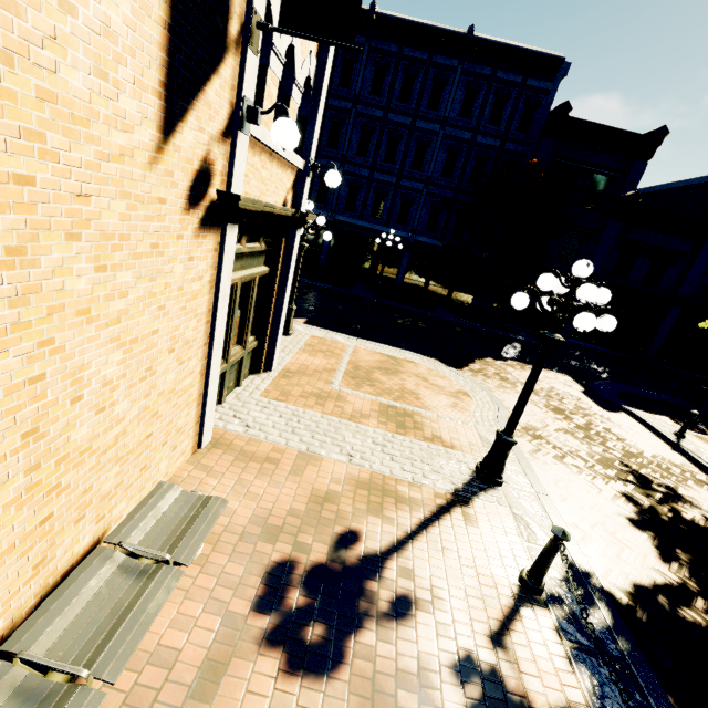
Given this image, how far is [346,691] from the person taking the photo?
283 cm

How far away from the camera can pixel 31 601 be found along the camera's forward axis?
8.75 feet

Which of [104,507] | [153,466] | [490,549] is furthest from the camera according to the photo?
[490,549]

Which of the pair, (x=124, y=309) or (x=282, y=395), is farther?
(x=282, y=395)

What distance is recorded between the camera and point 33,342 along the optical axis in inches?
83.7

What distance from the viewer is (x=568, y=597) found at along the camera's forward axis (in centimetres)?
414

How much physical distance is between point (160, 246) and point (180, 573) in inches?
106

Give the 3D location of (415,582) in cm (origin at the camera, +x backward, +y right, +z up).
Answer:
(-388, 67, -250)

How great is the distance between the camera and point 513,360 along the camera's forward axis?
1473cm

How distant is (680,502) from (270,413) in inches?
328

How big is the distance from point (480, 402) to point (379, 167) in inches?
648

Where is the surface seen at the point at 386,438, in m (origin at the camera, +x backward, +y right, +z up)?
(-6.42, 0.59, -1.53)

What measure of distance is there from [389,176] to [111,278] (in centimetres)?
2067

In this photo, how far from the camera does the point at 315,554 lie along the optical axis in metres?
3.89

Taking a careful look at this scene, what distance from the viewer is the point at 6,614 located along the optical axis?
97.0 inches

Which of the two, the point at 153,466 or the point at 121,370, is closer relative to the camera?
the point at 121,370

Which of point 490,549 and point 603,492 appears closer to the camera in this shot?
point 490,549

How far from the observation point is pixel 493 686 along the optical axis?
3123mm

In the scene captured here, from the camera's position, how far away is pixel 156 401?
364 centimetres

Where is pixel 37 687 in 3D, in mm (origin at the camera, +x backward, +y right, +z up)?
(-2035, -1822, -1917)

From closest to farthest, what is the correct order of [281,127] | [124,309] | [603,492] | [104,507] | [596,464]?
1. [124,309]
2. [104,507]
3. [281,127]
4. [603,492]
5. [596,464]

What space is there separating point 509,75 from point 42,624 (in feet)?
81.8

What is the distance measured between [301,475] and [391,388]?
13.1ft
